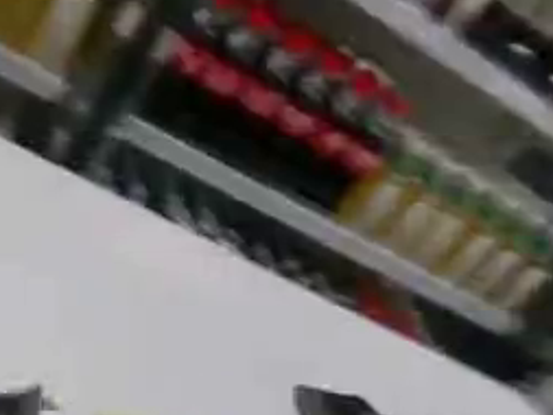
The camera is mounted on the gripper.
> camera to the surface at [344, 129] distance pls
Looks like 1236 mm.
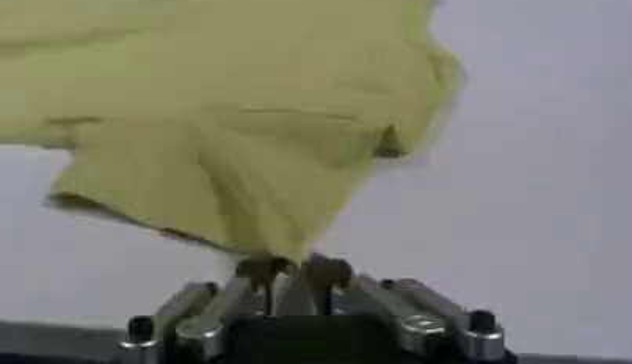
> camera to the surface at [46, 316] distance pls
Looks like 205 mm.
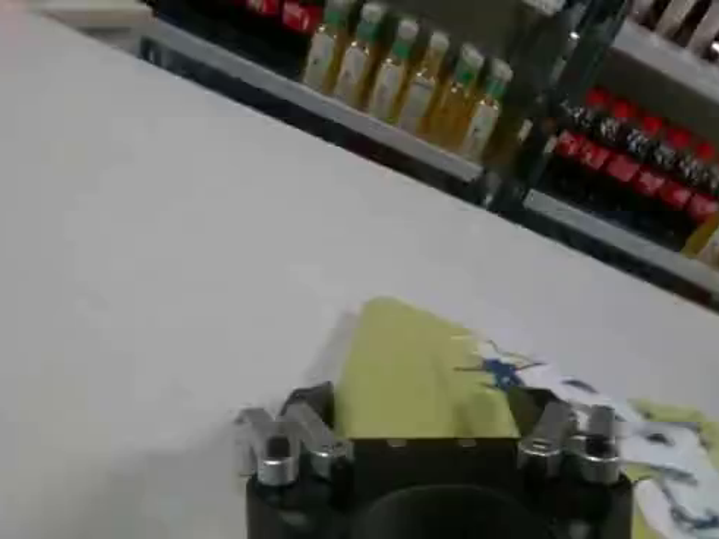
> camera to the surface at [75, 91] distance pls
Looks like 405 mm.
